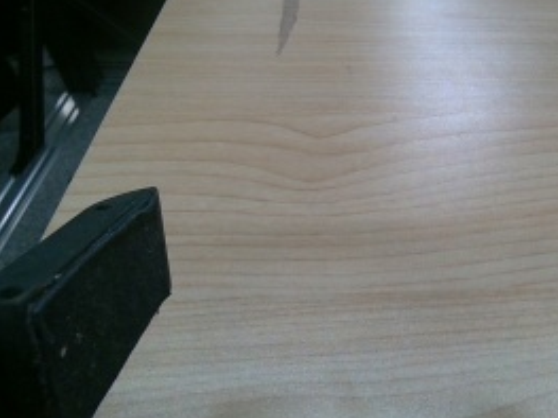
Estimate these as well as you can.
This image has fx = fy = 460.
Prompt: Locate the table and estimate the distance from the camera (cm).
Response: (393,155), 17.5 cm

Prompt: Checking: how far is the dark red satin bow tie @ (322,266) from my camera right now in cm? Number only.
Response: Not in this picture.

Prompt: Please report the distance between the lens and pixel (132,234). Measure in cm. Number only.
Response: 8.4

